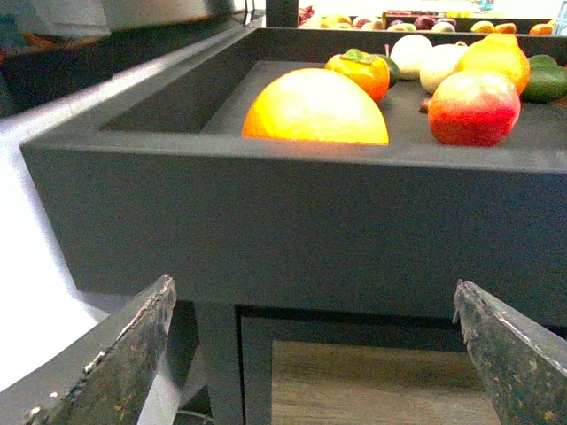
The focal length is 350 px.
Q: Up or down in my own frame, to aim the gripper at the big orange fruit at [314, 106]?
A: Up
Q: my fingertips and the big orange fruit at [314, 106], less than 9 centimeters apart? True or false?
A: False
